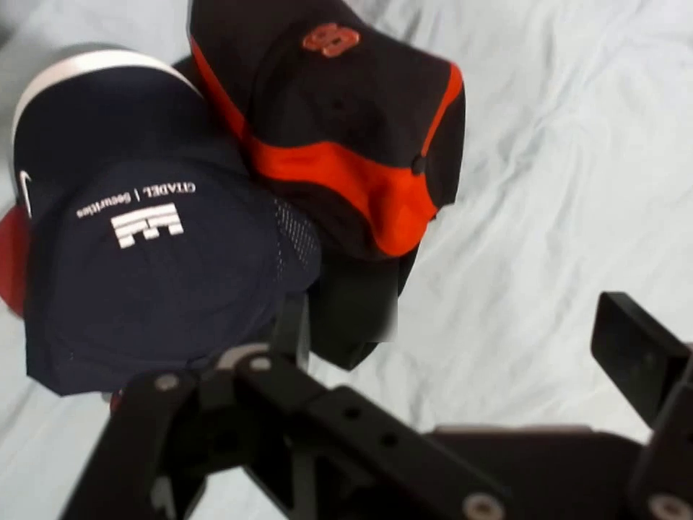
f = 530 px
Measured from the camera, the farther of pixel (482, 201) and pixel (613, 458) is pixel (482, 201).
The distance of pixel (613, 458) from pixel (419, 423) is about 546 millimeters.
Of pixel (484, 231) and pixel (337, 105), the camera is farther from pixel (484, 231).
